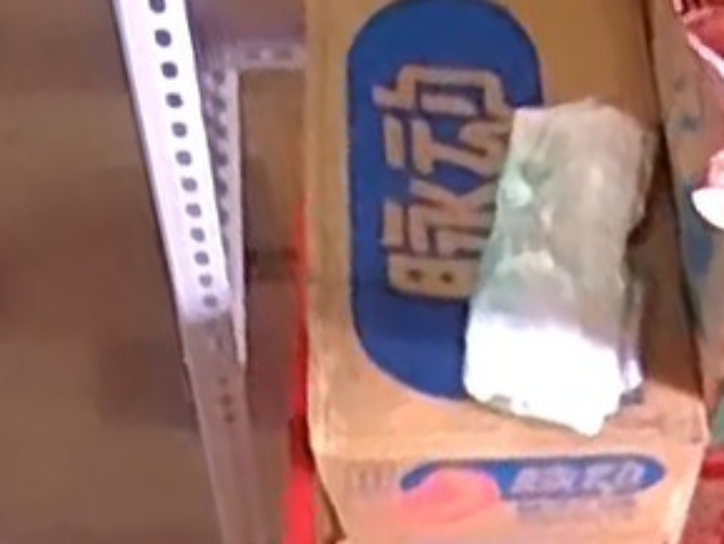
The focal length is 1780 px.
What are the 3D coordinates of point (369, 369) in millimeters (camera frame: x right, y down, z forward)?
(4, 56, 1031)

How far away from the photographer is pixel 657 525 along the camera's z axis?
42.92 inches

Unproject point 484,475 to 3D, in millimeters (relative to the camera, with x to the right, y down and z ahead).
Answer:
(71, 116, 1032)

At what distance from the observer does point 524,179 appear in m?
1.082

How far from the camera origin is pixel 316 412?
103.2 centimetres

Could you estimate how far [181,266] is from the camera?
1041 mm

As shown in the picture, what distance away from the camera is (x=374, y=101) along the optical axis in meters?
1.140

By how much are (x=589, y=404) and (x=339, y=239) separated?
188mm

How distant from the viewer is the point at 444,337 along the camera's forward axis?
1.050 metres

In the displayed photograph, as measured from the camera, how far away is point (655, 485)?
41.14 inches

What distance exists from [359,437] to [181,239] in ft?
0.495

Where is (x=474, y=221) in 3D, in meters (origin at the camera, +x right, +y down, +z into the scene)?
(0.069, -0.031, 1.090)

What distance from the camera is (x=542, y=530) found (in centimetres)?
109.1

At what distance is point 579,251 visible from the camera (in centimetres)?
106.6
